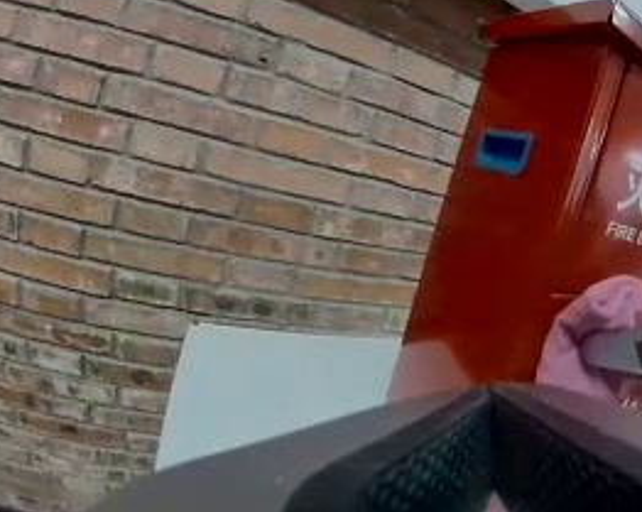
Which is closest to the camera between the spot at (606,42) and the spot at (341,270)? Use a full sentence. Checking the spot at (606,42) against the spot at (341,270), the one with less depth is the spot at (606,42).
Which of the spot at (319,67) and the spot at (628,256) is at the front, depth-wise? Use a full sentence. Of the spot at (319,67) and the spot at (628,256), nearest the camera position is the spot at (628,256).
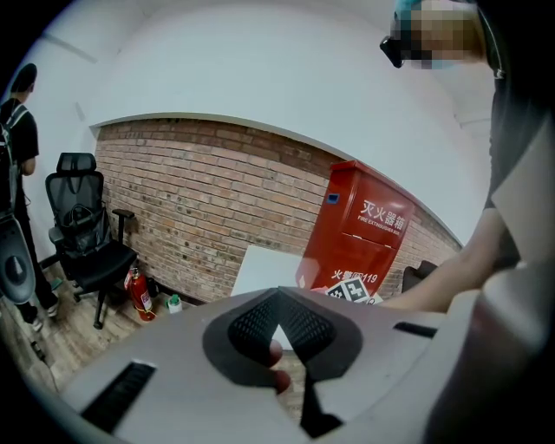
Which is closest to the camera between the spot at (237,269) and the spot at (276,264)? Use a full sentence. Checking the spot at (237,269) against the spot at (276,264), the one with less depth is the spot at (276,264).
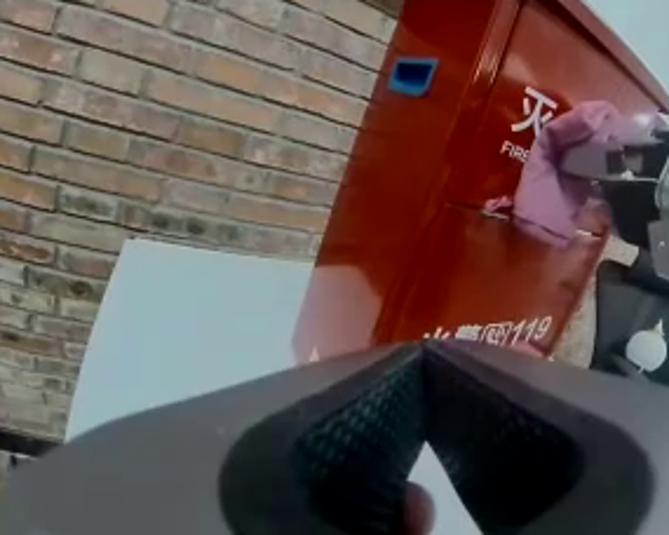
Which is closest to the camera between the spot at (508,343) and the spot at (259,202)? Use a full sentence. Checking the spot at (508,343) against the spot at (259,202), the one with less depth is the spot at (508,343).
